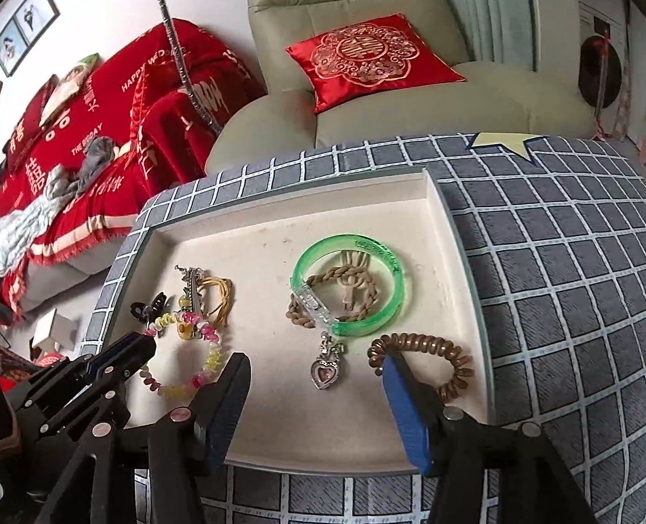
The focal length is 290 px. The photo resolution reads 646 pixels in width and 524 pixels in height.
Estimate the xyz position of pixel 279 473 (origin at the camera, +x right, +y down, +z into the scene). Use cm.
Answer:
(-2.6, 12.8, 13.6)

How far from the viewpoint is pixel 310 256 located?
0.20m

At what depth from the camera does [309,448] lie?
14.2 centimetres

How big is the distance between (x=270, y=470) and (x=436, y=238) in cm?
19.2

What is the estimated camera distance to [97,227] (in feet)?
2.70

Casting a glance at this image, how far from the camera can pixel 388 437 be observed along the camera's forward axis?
13.6 cm

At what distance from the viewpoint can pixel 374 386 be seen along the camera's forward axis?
155 mm

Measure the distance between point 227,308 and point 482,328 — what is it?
0.18 metres

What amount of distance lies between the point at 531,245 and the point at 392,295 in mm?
126

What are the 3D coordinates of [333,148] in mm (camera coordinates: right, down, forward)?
(13, -138, 327)

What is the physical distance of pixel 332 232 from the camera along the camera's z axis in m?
0.24

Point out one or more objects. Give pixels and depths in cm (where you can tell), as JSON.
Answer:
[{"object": "twisted tan cord", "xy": [323, 295]}, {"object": "grey checked cloth", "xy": [578, 295]}, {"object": "cream tray", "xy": [277, 425], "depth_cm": 15.4}, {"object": "green bangle", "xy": [351, 286]}, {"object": "brown coil hair tie", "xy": [420, 344]}, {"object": "silver heart pendant", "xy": [326, 372], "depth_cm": 16.5}]

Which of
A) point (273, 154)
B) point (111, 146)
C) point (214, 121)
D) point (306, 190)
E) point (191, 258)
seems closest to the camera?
point (306, 190)

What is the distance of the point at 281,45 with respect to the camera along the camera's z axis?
78.9cm

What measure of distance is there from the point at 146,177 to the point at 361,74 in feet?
2.16

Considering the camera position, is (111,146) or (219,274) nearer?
(219,274)

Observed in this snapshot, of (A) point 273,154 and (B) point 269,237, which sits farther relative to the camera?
(A) point 273,154

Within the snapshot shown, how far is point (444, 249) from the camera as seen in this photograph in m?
0.19
